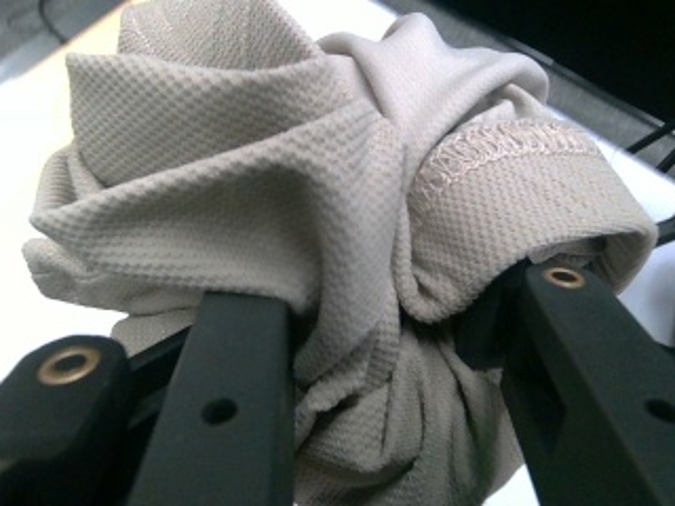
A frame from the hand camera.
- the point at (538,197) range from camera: 0.09 metres
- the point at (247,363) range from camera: 0.06 metres
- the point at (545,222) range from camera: 0.08 metres
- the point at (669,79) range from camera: 1.20 metres
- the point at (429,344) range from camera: 0.10 metres
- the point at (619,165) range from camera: 0.46 metres
